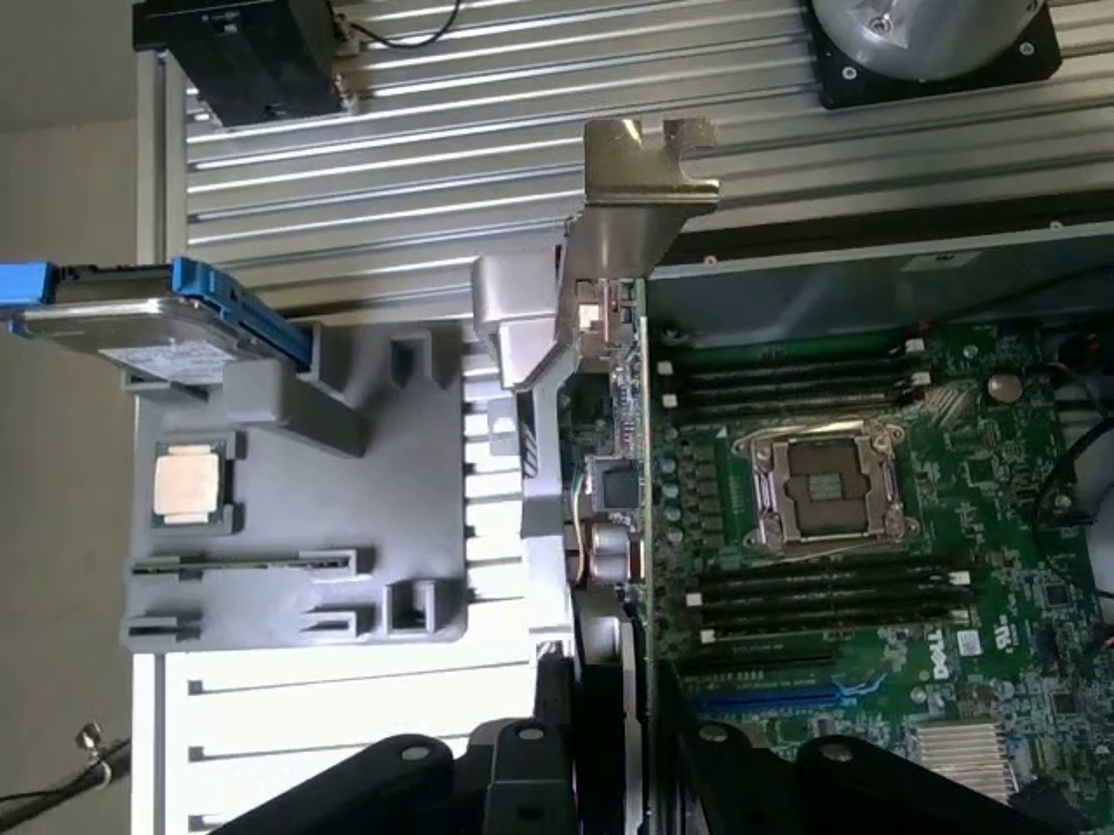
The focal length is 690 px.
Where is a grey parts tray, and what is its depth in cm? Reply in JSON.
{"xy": [335, 547], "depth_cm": 43.5}
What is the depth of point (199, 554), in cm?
43.8
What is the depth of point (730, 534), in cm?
40.5
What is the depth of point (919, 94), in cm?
46.6
